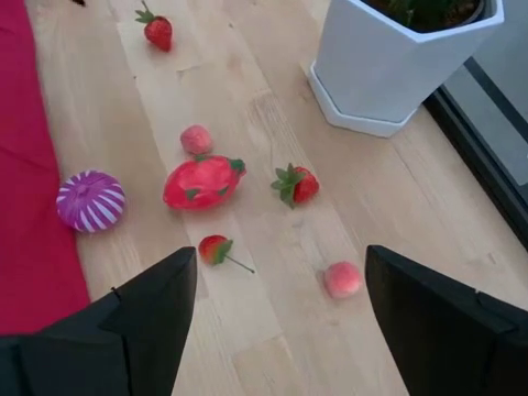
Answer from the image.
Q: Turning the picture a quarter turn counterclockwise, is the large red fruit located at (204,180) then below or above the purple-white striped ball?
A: Above
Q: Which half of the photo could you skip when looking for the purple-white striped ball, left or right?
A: Right
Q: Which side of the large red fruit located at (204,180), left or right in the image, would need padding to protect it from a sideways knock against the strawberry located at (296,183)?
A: Right
